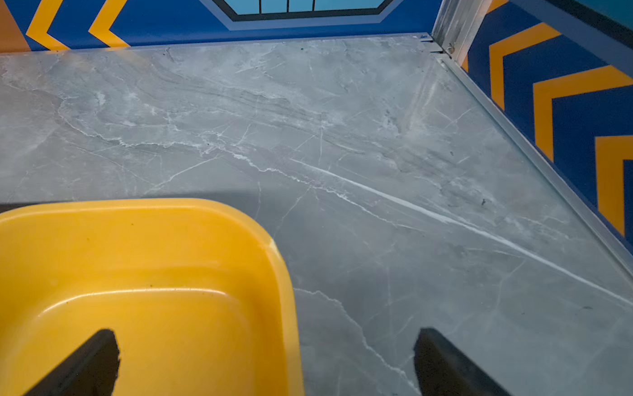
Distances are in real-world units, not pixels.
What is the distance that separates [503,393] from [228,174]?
0.20 metres

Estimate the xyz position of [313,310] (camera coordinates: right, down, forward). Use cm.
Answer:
(-0.4, 5.9, 18.3)

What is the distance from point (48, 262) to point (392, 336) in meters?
0.19

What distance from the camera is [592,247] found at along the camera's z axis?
24.0 cm

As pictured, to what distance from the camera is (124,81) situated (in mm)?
296

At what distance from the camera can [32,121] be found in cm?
24.5

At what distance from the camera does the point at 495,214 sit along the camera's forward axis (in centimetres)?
24.6

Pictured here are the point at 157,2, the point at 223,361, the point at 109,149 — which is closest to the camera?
the point at 223,361

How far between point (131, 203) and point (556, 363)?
23.0 centimetres

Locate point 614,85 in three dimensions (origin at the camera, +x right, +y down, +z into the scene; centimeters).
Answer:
(24.7, -9.1, 29.9)

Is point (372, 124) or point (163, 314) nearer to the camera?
point (163, 314)

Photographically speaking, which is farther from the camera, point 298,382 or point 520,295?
point 520,295

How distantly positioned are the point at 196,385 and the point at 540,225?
24.4cm

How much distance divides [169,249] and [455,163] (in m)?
0.23

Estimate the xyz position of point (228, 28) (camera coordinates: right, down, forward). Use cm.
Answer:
(-12.3, -22.0, 39.3)

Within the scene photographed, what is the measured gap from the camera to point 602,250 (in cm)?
24.0

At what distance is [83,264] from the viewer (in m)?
0.15

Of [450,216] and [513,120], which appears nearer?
[450,216]

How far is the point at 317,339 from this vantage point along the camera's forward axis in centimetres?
17.5

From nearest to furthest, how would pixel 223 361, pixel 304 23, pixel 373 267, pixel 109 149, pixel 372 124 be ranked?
pixel 223 361, pixel 373 267, pixel 109 149, pixel 372 124, pixel 304 23

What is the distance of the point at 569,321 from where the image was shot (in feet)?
0.68

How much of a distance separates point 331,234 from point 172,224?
0.11 metres

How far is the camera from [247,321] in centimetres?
16.9
